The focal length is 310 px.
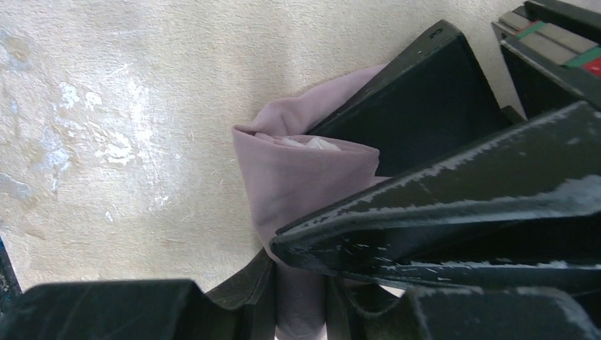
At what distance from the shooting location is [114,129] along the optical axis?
4.81 inches

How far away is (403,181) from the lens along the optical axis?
2.72 inches

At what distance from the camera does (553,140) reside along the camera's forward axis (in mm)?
54

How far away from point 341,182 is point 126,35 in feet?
0.31

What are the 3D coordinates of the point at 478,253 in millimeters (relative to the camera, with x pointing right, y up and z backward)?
(42, -20, -74)

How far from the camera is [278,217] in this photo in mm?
110

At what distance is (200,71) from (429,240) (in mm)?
103

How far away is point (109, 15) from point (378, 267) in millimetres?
125

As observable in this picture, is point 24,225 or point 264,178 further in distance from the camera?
point 24,225

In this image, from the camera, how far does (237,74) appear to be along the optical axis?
124 millimetres

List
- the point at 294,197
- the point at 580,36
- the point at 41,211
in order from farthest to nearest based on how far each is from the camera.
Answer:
1. the point at 41,211
2. the point at 294,197
3. the point at 580,36

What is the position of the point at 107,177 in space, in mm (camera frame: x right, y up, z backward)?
(-83, -2, -128)

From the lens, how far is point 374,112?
4.76 inches

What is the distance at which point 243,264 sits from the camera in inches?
6.07

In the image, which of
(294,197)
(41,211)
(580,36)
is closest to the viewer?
(580,36)

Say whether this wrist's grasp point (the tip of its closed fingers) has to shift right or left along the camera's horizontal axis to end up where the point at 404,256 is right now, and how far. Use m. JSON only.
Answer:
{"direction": "right", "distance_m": 0.029}

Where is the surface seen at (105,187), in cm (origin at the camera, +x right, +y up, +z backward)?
(-8.5, -0.6, -12.9)

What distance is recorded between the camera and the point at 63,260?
136 millimetres

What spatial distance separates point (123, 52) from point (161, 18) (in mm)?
19

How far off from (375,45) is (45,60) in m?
0.13

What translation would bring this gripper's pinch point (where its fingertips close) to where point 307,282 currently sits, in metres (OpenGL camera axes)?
(0.003, -0.003, 0.037)

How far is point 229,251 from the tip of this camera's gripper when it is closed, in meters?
0.04

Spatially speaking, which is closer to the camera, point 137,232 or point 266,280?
point 266,280

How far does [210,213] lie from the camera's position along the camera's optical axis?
0.465ft

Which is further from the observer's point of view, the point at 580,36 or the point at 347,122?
the point at 347,122

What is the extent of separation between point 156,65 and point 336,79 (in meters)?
0.07
